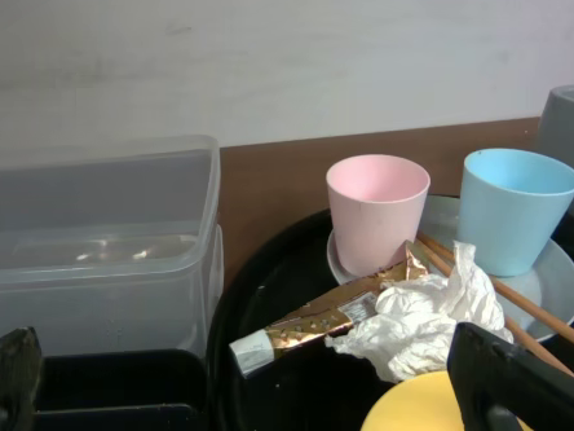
TCP lateral offset to the pink cup (m; use signs: + is right): +0.091
the pink cup forward distance from tips along the tool axis (m): 0.197
